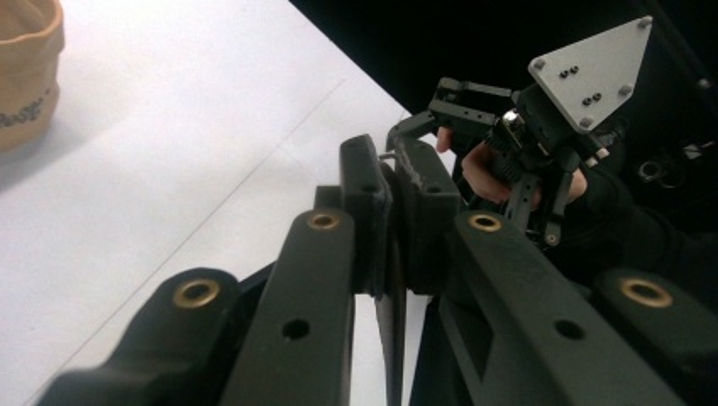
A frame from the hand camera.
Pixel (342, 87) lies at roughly 466 mm from the camera.
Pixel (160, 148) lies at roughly 259 mm from the camera.
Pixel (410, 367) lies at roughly 297 mm from the camera.
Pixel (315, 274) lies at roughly 65 mm from the camera.
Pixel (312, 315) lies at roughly 56 mm from the camera.
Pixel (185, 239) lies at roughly 236 mm from the camera.
